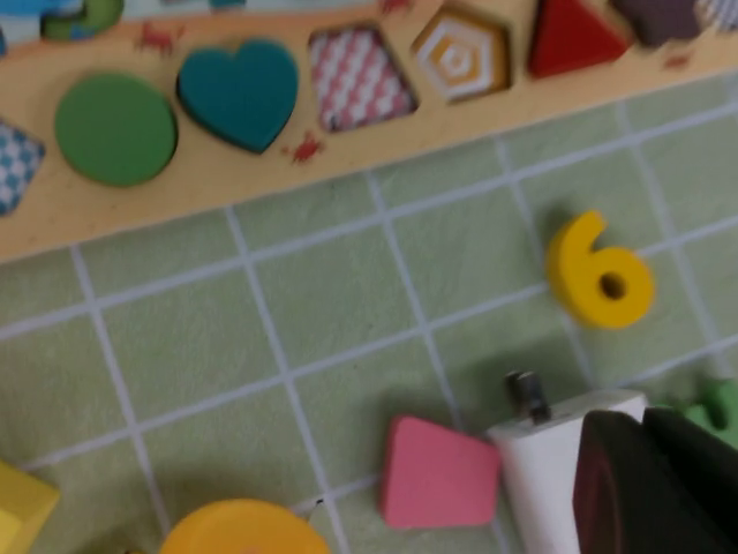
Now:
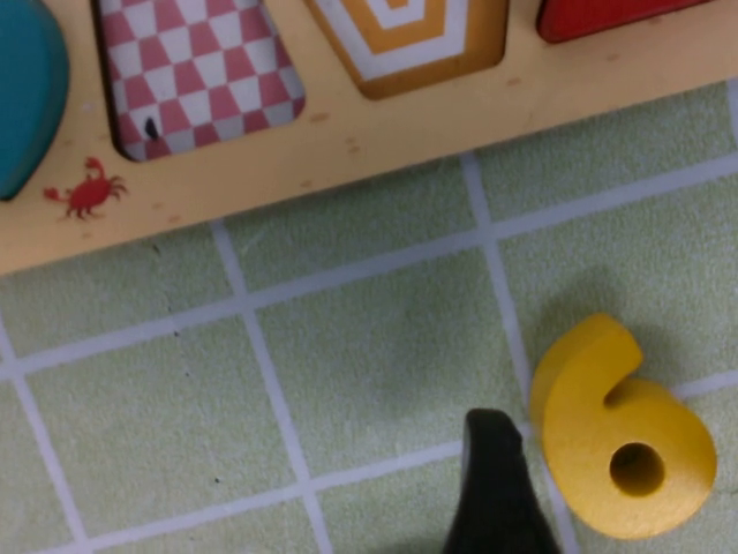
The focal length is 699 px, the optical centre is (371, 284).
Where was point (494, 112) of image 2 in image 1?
[511, 110]
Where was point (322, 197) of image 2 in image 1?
[423, 160]
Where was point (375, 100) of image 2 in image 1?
[453, 106]
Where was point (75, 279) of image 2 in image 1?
[286, 206]
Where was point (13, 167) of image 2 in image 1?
[273, 131]
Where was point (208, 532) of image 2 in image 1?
[366, 361]
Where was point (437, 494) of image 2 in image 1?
[501, 328]
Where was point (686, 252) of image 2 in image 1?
[612, 185]
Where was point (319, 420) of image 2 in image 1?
[429, 285]
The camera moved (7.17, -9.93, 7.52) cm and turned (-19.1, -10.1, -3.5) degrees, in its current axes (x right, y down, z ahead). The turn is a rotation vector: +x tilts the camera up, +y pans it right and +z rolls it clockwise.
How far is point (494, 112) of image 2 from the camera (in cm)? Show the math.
In image 1: (511, 110)
Lens distortion: small
Without the rotation = (511, 110) rotated by (19.1, 10.1, 3.5) degrees = (703, -177)
Parallax in y = -177 - 112 = -289 px
Pixels from centre = -177 - 284 = -461 px
Depth = (focal length * move down - pixels from centre * move ahead) / parallax = (699 * (-9.93) - (-461) * 7.52) / (-289) = (-6941.07 - (-3466.72)) / (-289) = -3474.35 / (-289) = 12.0 cm
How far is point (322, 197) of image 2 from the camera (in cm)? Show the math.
In image 1: (423, 160)
Lens distortion: small
Without the rotation = (423, 160) rotated by (19.1, 10.1, 3.5) degrees = (583, -107)
Parallax in y = -107 - 197 = -304 px
Pixels from centre = -107 - 284 = -391 px
Depth = (focal length * move down - pixels from centre * move ahead) / parallax = (699 * (-9.93) - (-391) * 7.52) / (-304) = (-6941.07 - (-2940.32)) / (-304) = -4000.75 / (-304) = 13.2 cm
